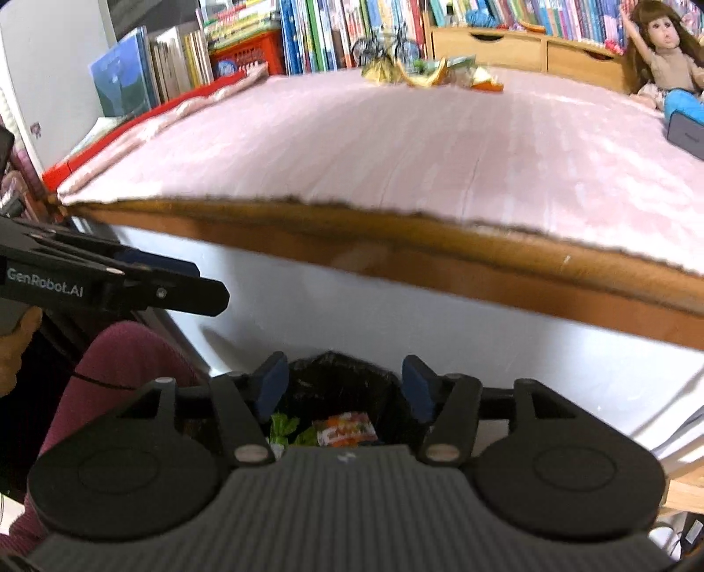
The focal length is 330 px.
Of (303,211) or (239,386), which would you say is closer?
(239,386)

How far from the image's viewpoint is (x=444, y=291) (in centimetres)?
21.3

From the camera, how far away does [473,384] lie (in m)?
0.084

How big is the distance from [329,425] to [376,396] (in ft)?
0.263

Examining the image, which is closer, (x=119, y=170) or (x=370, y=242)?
(x=370, y=242)

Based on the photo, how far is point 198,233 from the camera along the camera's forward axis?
0.305 metres

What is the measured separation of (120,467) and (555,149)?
278mm

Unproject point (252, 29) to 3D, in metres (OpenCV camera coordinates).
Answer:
(-0.248, -0.644, 0.627)

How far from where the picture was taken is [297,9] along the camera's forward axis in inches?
23.00

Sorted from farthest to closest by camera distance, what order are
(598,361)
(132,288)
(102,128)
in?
(102,128) > (598,361) > (132,288)

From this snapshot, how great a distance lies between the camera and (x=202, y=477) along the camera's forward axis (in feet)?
0.149

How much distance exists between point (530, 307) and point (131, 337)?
45.8 centimetres

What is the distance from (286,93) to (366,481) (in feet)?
1.843

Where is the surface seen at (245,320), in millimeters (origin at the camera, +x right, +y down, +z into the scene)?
(-148, 55, 449)

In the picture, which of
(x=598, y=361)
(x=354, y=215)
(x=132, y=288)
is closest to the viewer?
(x=132, y=288)

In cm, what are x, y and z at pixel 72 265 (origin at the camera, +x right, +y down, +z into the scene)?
(-10.0, -0.6, 8.7)

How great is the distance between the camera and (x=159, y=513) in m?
0.035

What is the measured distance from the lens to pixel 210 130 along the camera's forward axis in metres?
0.382

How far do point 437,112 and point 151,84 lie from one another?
668mm

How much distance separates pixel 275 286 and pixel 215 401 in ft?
0.918

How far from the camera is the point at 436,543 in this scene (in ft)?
0.112

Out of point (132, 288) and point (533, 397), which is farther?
point (132, 288)

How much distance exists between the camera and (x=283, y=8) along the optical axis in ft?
1.916
